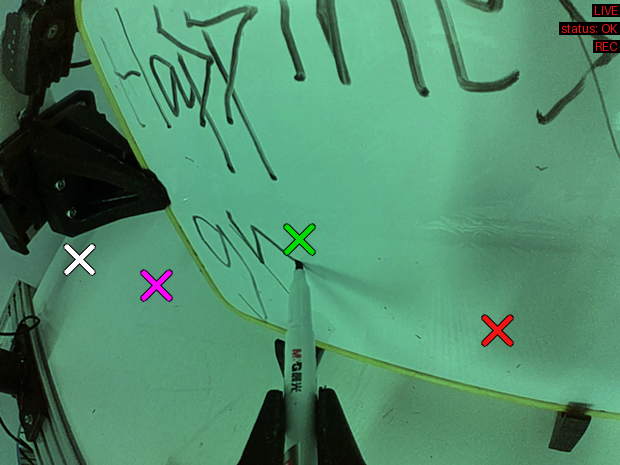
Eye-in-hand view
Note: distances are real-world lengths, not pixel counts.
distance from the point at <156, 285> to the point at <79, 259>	21.1 centimeters
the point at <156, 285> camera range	30.1 centimeters
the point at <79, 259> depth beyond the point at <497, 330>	30.7 centimeters
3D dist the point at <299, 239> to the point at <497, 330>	8.2 centimeters
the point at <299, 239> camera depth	12.8 centimeters
